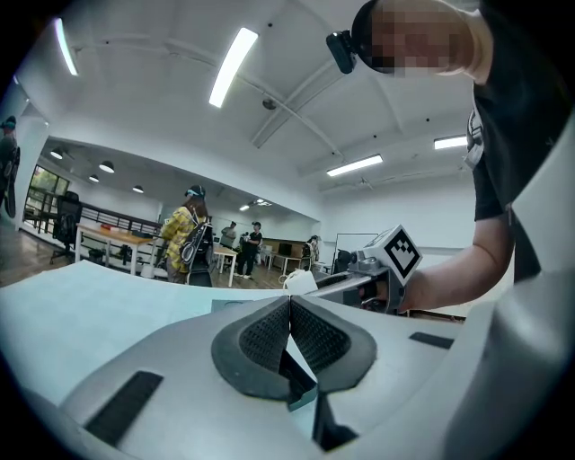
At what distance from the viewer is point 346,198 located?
4107 millimetres

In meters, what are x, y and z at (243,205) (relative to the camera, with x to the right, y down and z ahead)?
(-1.859, -0.971, 5.363)

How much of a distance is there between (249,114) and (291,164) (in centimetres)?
180.7

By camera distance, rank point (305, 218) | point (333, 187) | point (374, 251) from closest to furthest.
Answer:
1. point (374, 251)
2. point (333, 187)
3. point (305, 218)

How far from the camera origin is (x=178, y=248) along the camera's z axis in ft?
3.460

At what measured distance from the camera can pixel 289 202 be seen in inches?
149.03

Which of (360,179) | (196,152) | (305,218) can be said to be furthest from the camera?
(305,218)

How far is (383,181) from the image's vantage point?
123.14 inches

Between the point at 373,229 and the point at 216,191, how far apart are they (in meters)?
5.573

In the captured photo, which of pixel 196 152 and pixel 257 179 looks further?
pixel 257 179

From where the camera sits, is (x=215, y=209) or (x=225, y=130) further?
(x=215, y=209)

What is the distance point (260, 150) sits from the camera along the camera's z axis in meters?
3.166

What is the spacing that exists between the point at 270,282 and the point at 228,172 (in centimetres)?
304.3

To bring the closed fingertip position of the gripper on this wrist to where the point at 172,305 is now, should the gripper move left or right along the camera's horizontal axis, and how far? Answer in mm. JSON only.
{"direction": "left", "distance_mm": 419}

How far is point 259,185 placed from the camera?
3206mm

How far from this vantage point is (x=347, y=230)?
12.765ft

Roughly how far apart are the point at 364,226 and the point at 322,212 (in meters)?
1.561

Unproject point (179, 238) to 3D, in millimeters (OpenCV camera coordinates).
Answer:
(-1028, 91, 1077)

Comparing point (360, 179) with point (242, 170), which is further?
point (360, 179)

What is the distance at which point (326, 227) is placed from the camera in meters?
4.474

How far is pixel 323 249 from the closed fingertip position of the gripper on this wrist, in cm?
445.9

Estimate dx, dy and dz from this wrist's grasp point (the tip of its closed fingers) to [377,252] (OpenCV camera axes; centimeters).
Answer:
(11.3, -2.2, 5.3)

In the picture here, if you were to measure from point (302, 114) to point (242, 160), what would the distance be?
166.9 cm

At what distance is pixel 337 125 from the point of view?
88.27 inches

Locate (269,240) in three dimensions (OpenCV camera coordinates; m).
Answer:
(-0.875, 0.521, 6.096)

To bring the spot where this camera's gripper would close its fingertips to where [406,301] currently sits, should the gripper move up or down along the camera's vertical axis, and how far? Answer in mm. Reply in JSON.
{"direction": "down", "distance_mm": 62}

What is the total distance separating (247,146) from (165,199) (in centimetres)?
431.2
